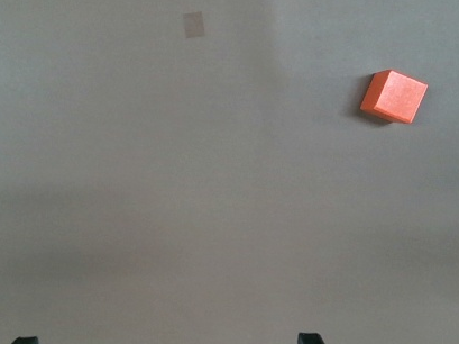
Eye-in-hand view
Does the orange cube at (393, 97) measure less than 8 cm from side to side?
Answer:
yep
